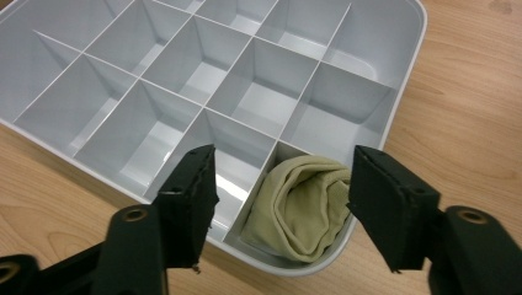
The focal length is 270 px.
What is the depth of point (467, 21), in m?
0.30
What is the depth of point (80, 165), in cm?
15.9
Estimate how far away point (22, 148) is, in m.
0.25
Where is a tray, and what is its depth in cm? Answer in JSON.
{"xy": [142, 79], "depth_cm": 21.4}
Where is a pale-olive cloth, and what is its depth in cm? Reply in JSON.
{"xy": [299, 212], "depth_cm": 17.1}
